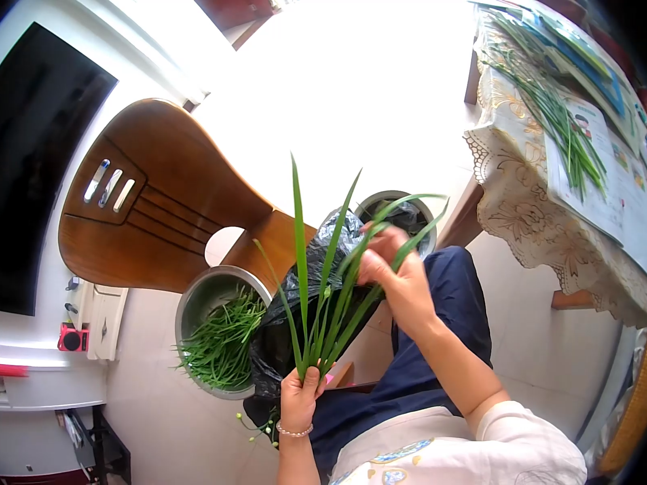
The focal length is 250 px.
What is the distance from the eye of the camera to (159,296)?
132.6 centimetres

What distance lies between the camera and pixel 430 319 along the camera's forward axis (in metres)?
0.24

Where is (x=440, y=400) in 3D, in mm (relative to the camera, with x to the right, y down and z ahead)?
(215, 275, 342)

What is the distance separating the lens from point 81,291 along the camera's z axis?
1.05m

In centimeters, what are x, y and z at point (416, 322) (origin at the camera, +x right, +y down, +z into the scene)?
(9.9, 8.3, 24.1)

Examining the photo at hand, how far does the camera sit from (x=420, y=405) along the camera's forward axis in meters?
0.34

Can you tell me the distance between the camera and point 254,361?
1.274ft

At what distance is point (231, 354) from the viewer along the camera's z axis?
0.54 m

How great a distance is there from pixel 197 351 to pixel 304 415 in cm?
44.2

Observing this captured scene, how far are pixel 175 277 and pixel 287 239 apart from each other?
0.32m

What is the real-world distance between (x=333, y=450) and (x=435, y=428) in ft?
0.69

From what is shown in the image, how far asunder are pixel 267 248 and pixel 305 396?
44.0cm

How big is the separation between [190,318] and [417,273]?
25.95 inches

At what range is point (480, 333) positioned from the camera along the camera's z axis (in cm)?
40.5

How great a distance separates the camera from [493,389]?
24.1 centimetres

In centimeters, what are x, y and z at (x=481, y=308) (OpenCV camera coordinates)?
(33.5, 13.2, 43.6)

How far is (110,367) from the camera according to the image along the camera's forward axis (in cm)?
143.5

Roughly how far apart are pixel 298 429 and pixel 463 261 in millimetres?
452
